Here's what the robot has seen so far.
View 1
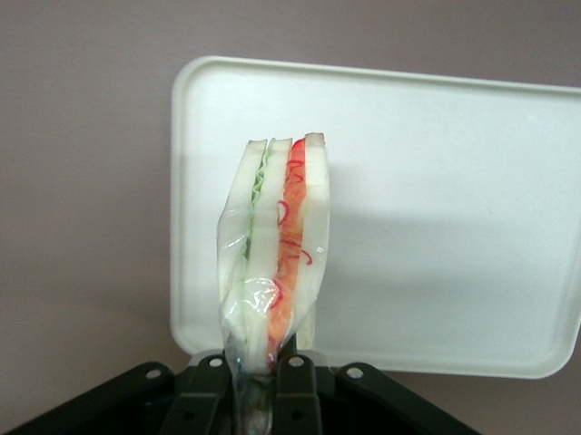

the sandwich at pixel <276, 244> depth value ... 153 mm.
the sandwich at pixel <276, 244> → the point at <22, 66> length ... 286 mm.
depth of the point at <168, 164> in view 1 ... 303 mm.
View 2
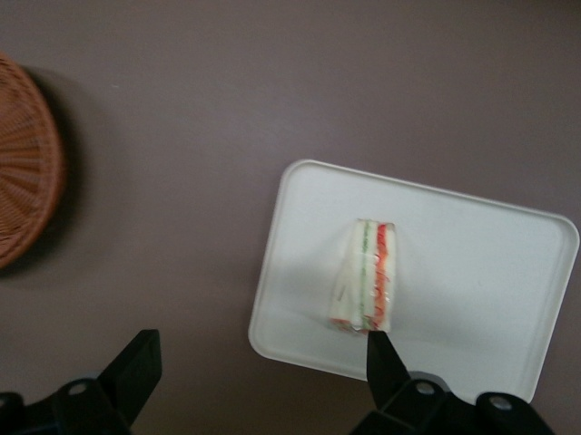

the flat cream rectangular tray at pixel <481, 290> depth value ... 447 mm.
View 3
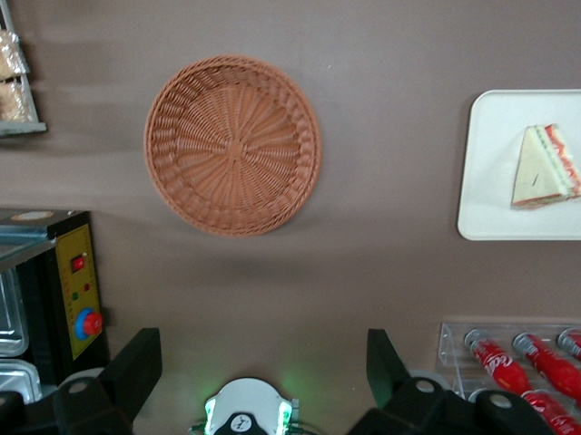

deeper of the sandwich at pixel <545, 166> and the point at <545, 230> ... The point at <545, 230>.
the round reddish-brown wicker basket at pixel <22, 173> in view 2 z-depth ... 453 mm.
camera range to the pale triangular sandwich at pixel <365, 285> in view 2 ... 382 mm.
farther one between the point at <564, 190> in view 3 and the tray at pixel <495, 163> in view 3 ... The tray at pixel <495, 163> in view 3.
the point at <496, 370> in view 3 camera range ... 609 mm.
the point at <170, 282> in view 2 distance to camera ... 470 mm.
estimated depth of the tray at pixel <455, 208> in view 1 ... 310 mm.
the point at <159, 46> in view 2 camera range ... 447 mm.
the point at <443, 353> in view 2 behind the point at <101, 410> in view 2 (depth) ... 364 mm.
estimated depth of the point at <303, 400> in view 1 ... 90 mm.
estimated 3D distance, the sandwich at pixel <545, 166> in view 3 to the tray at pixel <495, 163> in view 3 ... 76 mm.
